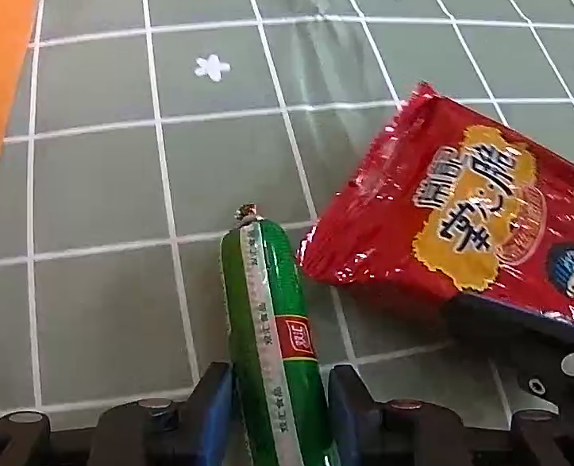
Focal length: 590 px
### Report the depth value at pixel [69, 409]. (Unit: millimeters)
Close to 158 mm.

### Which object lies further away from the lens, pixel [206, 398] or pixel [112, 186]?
Probably pixel [112, 186].

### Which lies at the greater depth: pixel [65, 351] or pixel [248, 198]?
Pixel [248, 198] is the more distant one.

